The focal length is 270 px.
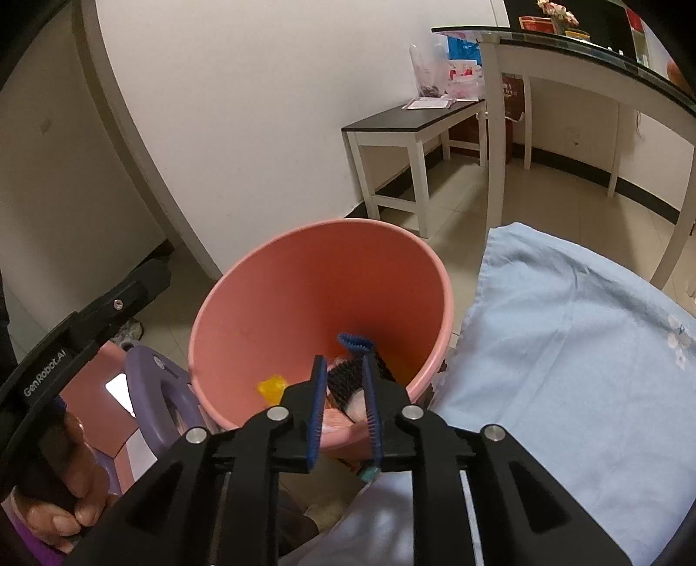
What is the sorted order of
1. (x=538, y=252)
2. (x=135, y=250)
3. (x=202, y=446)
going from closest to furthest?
(x=202, y=446), (x=538, y=252), (x=135, y=250)

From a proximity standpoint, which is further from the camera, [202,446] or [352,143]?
[352,143]

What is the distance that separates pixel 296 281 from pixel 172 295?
4.131ft

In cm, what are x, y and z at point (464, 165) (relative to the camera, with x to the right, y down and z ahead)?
(72.1, -78.3, 138.2)

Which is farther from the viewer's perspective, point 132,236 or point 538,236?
point 132,236

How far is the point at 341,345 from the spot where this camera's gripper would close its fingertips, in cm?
23.4

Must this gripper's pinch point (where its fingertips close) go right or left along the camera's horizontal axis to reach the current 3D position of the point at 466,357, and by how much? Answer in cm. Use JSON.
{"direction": "right", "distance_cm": 8.2}

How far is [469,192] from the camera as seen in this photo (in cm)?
118.1

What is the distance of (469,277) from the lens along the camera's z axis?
0.847m

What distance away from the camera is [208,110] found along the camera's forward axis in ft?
1.650

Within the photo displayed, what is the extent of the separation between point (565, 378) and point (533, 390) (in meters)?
0.030

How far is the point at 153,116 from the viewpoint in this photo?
0.405 meters

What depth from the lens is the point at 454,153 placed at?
150.3 cm

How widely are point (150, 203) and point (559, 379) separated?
6.486 feet

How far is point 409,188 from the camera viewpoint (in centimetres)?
131.0

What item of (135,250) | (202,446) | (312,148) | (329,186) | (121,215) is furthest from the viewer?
(135,250)

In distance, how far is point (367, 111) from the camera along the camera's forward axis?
0.916 metres

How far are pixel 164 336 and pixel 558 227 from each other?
6.041ft

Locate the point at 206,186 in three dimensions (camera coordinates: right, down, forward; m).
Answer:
(-0.369, -0.286, 0.601)

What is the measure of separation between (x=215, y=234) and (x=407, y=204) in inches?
28.13

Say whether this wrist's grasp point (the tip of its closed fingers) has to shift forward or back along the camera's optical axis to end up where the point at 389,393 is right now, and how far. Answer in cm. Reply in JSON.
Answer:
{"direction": "back", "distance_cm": 3.8}

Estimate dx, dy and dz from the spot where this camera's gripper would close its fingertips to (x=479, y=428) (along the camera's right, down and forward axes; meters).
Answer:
(0.082, 0.047, 0.008)

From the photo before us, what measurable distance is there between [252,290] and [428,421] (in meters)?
0.242

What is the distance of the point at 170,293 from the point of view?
48.90 inches

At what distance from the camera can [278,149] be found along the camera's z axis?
716mm

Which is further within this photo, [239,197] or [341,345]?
[239,197]

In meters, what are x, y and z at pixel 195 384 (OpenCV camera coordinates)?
(-0.113, 0.067, 0.171)
